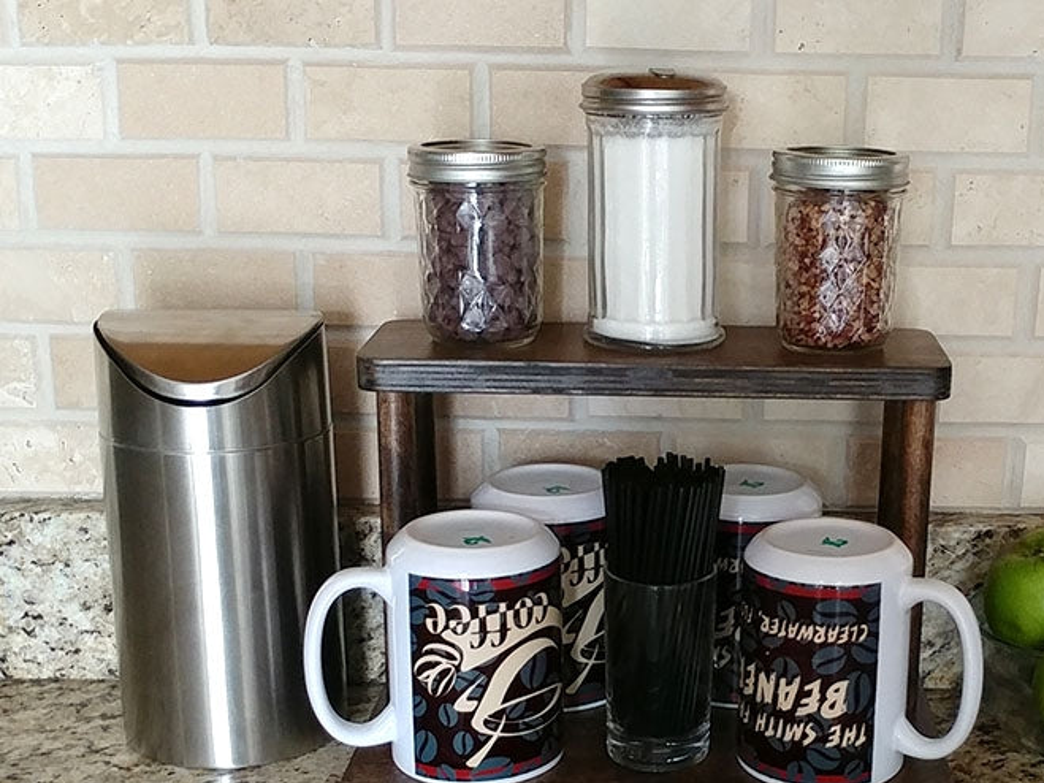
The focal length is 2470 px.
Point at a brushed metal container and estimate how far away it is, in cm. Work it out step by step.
Pixel: (217, 527)
Opposite edges: (211, 311), (224, 767)
Span in the image = sqrt((224 - 211)^2 + (767 - 311)^2) = 456 px
Real span: about 23.3 cm
Depth = focal length * real span / span in the image = 2470 * 23.3 / 456 = 126.2 cm
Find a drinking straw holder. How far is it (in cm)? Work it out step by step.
Pixel: (661, 609)
Opposite edges: (655, 771), (664, 457)
Span in the image = sqrt((664 - 655)^2 + (771 - 457)^2) = 314 px
Real span: about 15.5 cm
Depth = focal length * real span / span in the image = 2470 * 15.5 / 314 = 121.9 cm
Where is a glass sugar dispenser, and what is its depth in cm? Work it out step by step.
Pixel: (655, 208)
Opposite edges: (651, 68), (655, 347)
Span in the image = sqrt((655 - 651)^2 + (347 - 68)^2) = 279 px
Real span: about 14.2 cm
Depth = focal length * real span / span in the image = 2470 * 14.2 / 279 = 125.7 cm
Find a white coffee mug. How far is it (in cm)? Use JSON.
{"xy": [460, 649], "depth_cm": 120.2}
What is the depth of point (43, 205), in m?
1.366
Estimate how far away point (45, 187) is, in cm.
136.3
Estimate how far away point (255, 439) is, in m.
1.249
